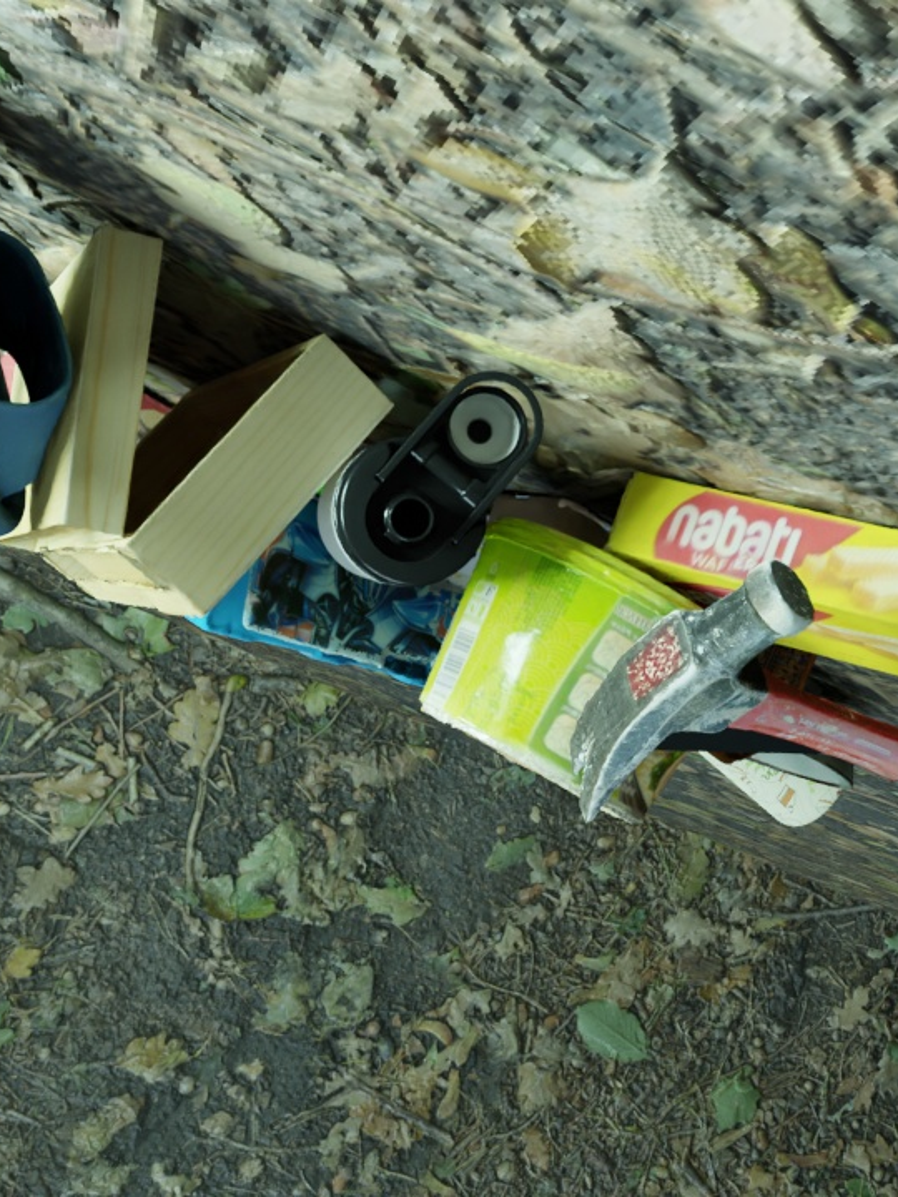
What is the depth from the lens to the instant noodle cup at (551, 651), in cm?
71.1
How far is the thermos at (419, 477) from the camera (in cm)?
71.2
